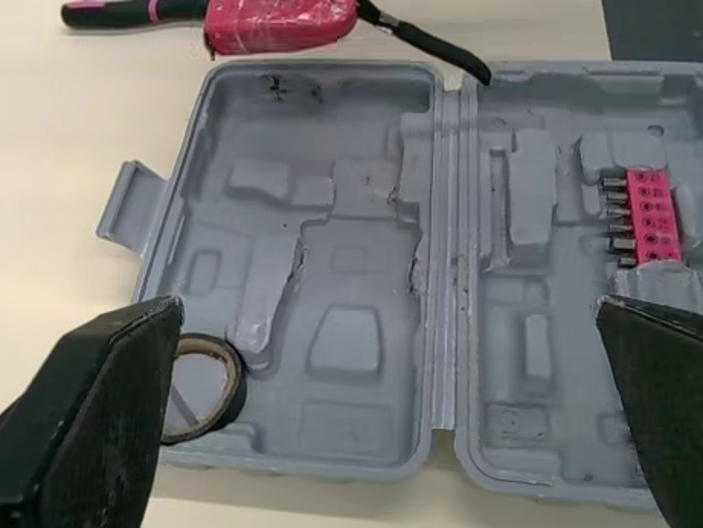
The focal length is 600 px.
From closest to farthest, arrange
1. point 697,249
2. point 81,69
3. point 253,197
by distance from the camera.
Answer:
point 697,249 < point 253,197 < point 81,69

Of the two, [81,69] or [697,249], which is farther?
[81,69]

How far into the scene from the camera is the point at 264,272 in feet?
0.804

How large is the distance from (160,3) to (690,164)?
0.295 m

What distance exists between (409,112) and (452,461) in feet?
0.533

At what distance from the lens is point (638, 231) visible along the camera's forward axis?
0.235 metres

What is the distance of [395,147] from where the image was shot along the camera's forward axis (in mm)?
279

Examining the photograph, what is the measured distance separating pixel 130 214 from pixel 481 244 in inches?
5.72

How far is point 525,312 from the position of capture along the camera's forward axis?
23.2 centimetres

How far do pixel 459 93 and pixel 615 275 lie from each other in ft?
0.355

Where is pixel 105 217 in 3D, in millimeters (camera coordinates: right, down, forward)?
(-99, -19, 240)

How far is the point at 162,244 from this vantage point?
25.1cm

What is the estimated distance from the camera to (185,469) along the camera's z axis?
217 mm

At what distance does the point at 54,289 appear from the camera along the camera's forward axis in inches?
10.38

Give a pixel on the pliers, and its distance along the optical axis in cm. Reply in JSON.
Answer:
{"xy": [139, 5], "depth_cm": 34.9}

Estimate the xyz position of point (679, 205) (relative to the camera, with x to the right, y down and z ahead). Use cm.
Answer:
(13.1, -2.3, 24.1)

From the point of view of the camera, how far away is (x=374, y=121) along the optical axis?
28.9 centimetres

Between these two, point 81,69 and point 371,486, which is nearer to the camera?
point 371,486
